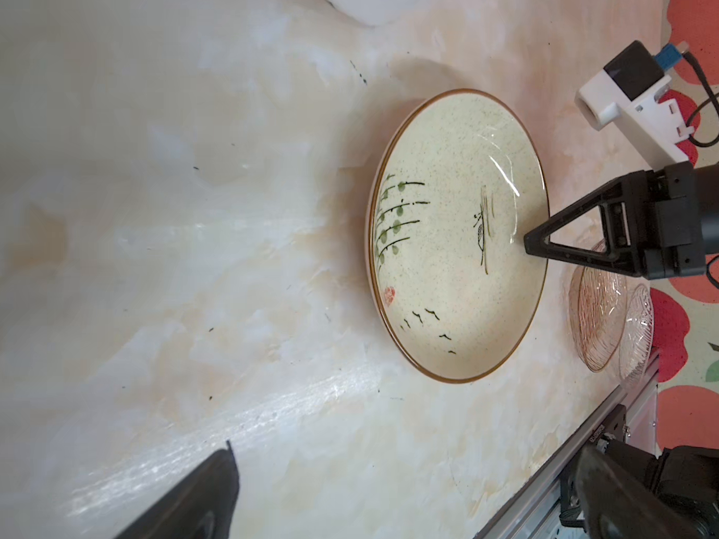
Along the camera's viewing axis, the point at (33, 469) is 14 centimeters out.
Along the camera's viewing axis, the point at (82, 454) is 15 centimeters out.
Along the camera's viewing axis, the point at (490, 314) is 27 centimeters out.
